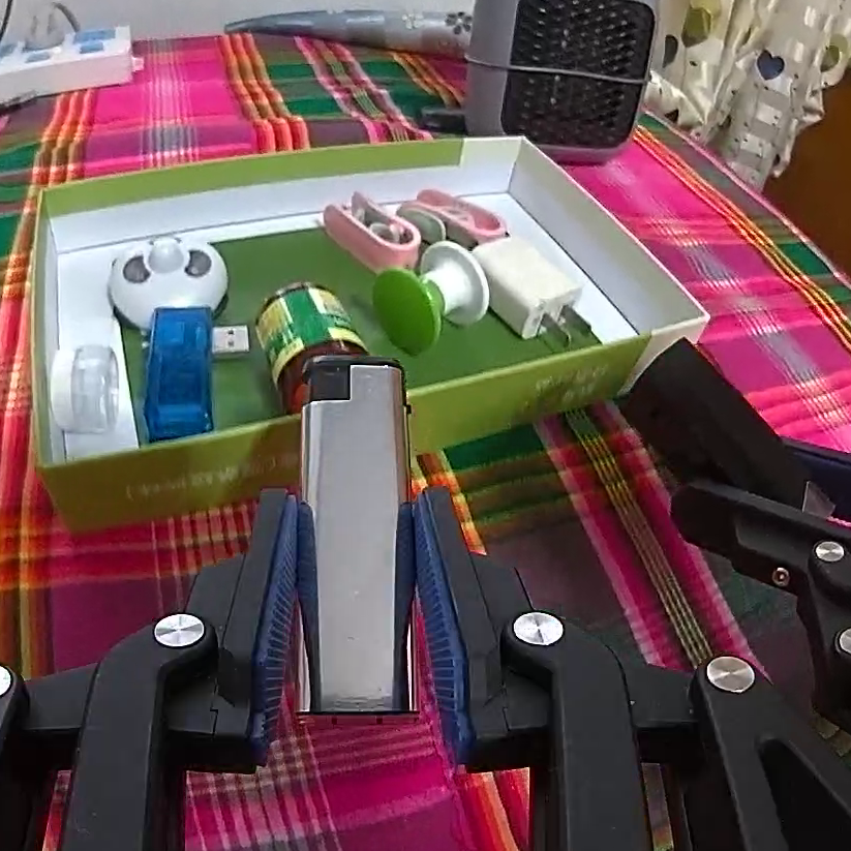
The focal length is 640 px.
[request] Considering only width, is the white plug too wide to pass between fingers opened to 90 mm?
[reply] no
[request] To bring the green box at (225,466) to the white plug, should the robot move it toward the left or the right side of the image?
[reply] right
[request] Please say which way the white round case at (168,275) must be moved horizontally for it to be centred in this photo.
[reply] right
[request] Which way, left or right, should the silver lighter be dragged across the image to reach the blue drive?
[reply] left
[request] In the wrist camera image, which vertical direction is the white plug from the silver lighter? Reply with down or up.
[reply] up
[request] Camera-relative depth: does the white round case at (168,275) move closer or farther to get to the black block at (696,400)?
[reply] closer
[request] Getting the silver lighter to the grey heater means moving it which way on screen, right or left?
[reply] right
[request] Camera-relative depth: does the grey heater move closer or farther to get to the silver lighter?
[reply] closer
